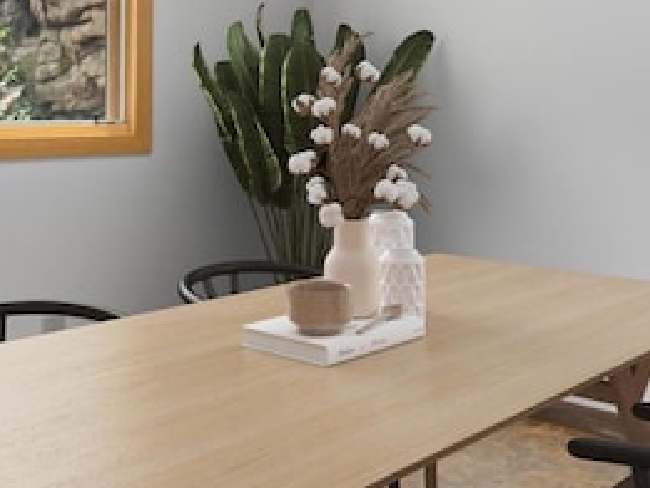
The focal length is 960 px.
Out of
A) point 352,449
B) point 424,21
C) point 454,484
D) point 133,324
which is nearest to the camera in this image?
point 352,449

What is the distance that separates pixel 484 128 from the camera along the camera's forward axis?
3769mm

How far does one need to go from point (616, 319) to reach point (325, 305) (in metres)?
0.63

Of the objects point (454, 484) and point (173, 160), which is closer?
point (454, 484)

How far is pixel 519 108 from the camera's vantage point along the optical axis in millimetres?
3637

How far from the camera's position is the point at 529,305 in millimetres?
2139

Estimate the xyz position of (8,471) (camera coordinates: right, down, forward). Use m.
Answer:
(-0.39, 0.28, 1.29)

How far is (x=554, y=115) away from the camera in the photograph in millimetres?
3533

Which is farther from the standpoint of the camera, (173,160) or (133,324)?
(173,160)

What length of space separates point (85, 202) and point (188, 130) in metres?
0.54

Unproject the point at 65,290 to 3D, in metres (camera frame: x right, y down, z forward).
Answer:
(-0.92, 0.16, 3.65)

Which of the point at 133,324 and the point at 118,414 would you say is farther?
the point at 133,324

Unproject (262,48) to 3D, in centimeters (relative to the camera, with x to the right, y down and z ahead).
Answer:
(-24, -77, 380)

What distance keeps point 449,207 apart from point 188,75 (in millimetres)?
1190

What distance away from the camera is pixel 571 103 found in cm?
347

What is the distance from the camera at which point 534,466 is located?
3.25 meters

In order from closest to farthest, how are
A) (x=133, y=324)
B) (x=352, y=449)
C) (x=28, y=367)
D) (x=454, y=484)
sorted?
(x=352, y=449), (x=28, y=367), (x=133, y=324), (x=454, y=484)

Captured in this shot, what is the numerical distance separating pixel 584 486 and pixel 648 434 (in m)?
1.18

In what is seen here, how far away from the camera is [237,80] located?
12.2ft

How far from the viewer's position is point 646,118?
3.26m

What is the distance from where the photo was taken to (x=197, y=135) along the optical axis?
4.03m

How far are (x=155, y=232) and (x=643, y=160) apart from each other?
1909mm

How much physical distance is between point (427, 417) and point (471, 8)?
2.66 meters
